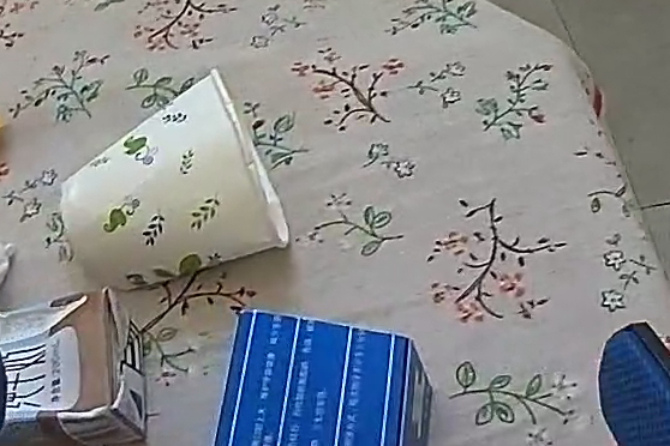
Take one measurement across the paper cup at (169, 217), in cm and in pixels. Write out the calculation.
Real span ≈ 6.4 cm
Edges: (132, 130), (194, 273)
Span in pixels = √((194 − 132)² + (273 − 130)²) = 156 px
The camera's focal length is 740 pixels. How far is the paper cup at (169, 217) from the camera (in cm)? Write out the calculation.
Depth = focal length × real span ÷ span in pixels = 740 × 6.4 ÷ 156 = 30.4 cm
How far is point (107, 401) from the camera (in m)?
0.226
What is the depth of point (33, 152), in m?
0.350
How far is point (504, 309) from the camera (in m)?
0.265
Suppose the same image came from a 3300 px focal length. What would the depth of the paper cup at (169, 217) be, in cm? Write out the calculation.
Depth = focal length × real span ÷ span in pixels = 3300 × 6.4 ÷ 156 = 135.4 cm
